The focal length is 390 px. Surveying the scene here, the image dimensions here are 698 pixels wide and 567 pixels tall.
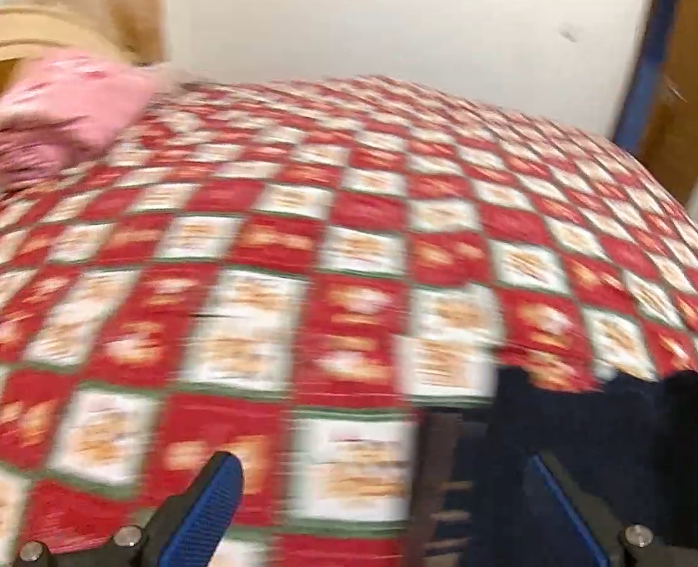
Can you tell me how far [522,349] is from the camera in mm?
320

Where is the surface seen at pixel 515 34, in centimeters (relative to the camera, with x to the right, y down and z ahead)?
(83.3, -139.6, 162.8)

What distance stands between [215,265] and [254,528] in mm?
271

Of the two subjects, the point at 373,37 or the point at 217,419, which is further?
the point at 373,37

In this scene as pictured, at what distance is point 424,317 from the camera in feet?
1.154

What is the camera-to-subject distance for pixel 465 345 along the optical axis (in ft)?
1.063

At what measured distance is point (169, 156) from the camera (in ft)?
2.131

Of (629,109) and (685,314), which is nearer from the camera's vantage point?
(685,314)

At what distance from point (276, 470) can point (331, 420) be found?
5.6 cm

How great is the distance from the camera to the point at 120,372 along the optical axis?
281mm

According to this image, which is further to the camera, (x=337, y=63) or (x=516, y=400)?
(x=337, y=63)

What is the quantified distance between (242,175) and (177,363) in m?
0.357

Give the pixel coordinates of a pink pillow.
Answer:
(52, 111)

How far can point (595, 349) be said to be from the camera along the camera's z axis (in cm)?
32.4

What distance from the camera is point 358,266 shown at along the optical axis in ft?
1.333

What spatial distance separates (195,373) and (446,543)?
0.732 ft

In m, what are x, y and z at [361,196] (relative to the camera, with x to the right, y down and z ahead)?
(0.016, -0.121, 0.528)

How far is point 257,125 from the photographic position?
2.577 ft
